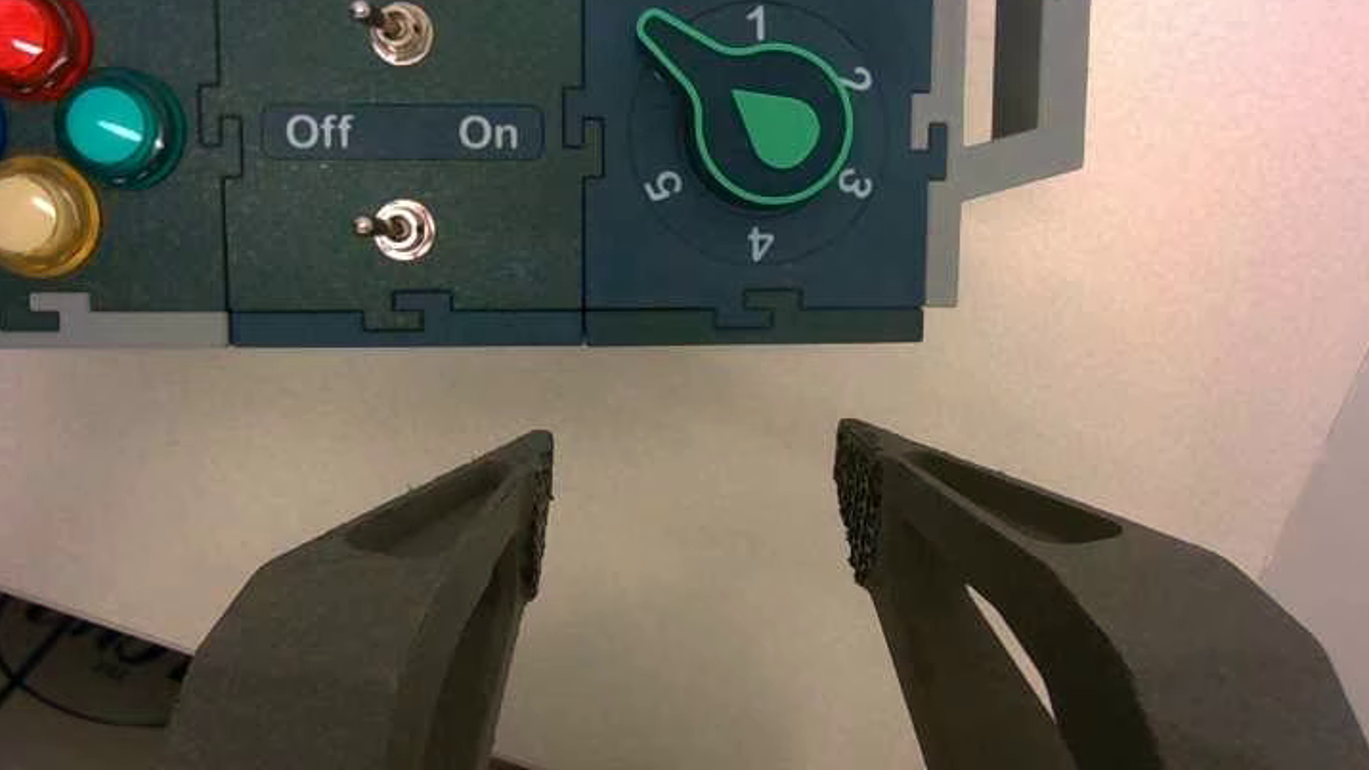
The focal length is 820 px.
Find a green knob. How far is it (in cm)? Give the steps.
Location: (767, 125)
Opposite edges: (717, 186), (755, 44)
Apparent span = √((755 − 717)² + (186 − 44)²) = 147 px
Actual span ≈ 3.9 cm
Depth = focal length × actual span ÷ apparent span = 820 × 3.9 ÷ 147 = 21.8 cm
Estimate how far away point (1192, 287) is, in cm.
32.4
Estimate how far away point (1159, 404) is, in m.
0.328
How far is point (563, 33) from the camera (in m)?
0.220
